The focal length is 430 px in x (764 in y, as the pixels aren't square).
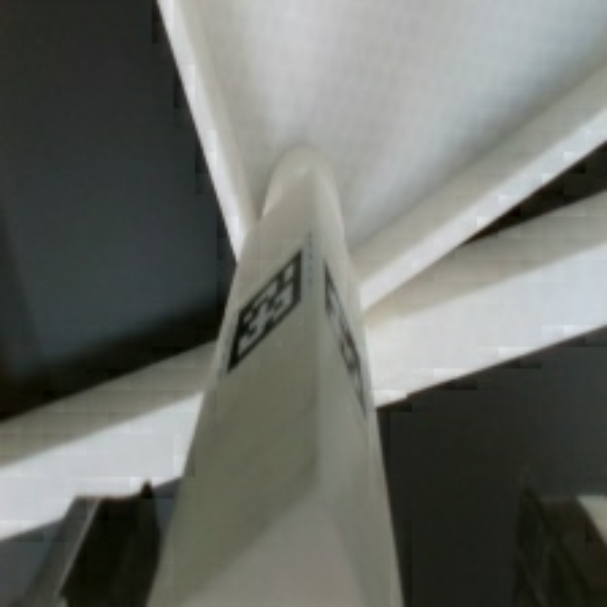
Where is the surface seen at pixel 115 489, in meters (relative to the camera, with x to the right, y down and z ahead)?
(-0.086, 0.048, 0.191)

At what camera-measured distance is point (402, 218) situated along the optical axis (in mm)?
192

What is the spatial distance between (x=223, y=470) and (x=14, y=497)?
0.565 ft

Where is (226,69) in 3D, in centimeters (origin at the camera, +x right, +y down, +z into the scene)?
(-3.4, -5.5, 18.1)

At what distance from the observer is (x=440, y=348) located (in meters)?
0.181

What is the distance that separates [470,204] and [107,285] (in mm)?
164

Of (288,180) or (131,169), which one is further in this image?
(131,169)

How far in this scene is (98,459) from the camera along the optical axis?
18.9cm

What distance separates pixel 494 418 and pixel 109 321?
194 mm

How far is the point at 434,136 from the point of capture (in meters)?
0.187

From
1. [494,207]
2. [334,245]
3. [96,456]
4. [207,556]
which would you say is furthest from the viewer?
[96,456]

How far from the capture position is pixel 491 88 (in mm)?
183

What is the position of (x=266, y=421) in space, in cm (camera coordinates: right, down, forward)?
(-0.7, 1.2, 7.2)

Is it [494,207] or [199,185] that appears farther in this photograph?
[199,185]

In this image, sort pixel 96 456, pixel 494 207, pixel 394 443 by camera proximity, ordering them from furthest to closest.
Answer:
pixel 394 443, pixel 96 456, pixel 494 207

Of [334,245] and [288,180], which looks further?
[288,180]

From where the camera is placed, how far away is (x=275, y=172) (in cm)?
18.7

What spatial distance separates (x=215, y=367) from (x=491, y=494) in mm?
184

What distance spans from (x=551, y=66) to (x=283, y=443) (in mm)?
172

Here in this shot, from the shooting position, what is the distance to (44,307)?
20.6 centimetres

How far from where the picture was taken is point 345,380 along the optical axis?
0.088m

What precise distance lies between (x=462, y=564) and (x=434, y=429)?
0.175 feet

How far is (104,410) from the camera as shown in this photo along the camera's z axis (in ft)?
0.645
